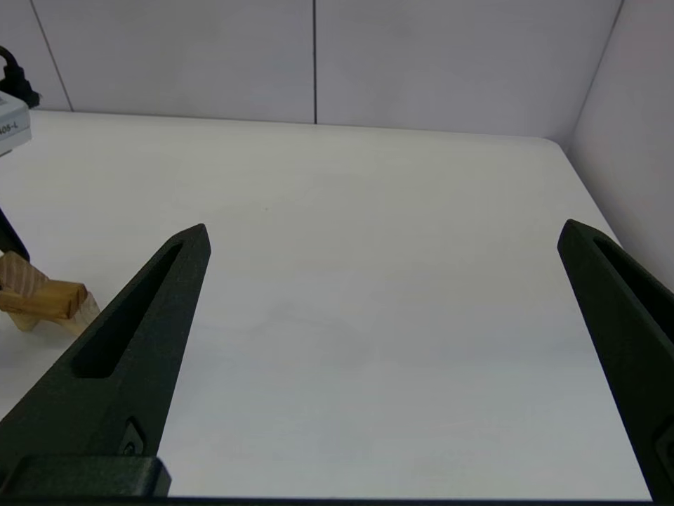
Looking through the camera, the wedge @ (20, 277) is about 345 millimetres away.
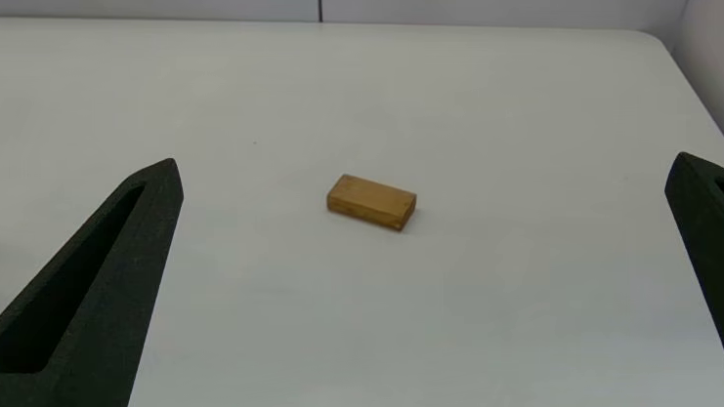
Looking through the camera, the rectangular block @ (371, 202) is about 445 millimetres away.
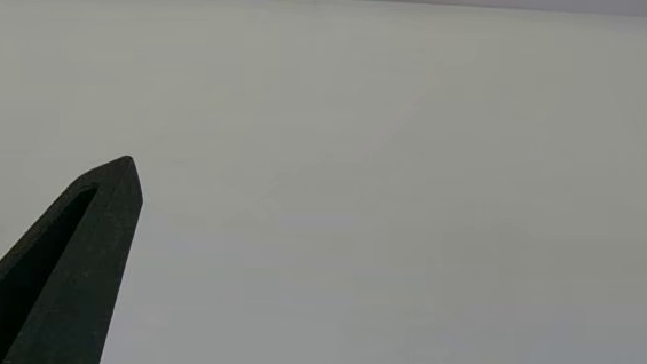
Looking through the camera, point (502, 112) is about 561 millimetres away.
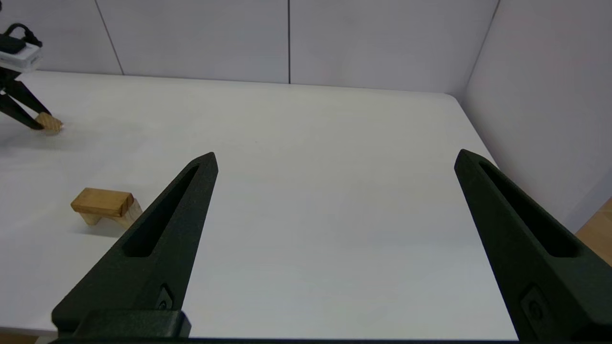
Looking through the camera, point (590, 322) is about 61 millimetres away.
